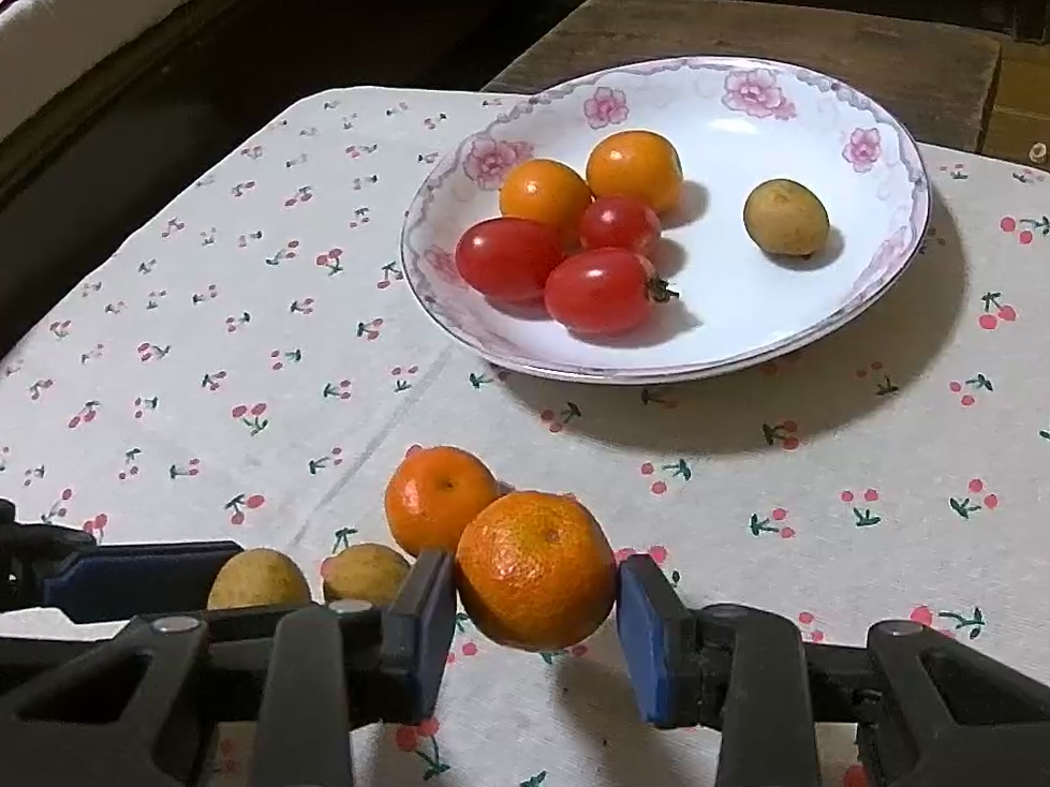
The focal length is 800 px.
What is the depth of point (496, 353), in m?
0.231
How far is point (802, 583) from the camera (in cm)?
19.5
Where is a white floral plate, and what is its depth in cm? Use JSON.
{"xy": [741, 122], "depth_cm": 31.5}
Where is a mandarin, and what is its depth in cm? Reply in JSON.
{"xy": [538, 577], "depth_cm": 13.7}
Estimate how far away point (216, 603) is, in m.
0.181
